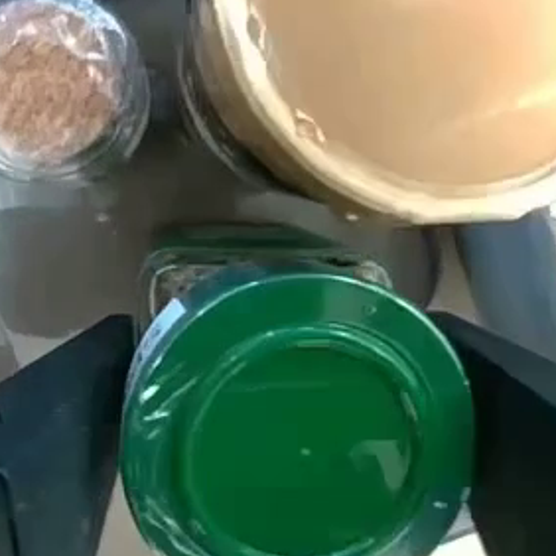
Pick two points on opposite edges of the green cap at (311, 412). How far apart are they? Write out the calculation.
True size: about 4.3 cm
Edge pixels: (123, 412), (472, 412)
Size in pixels = 472 - 123 = 349 px
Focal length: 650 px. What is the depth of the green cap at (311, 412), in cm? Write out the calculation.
Distance from the camera = focal length * true size / size in pixels = 650 * 4.3 / 349 = 8.0 cm
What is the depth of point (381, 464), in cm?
7.8
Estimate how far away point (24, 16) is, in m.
0.12
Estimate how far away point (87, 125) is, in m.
0.12
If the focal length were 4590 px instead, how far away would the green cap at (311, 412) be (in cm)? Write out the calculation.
Distance from the camera = focal length * true size / size in pixels = 4590 * 4.3 / 349 = 56.6 cm
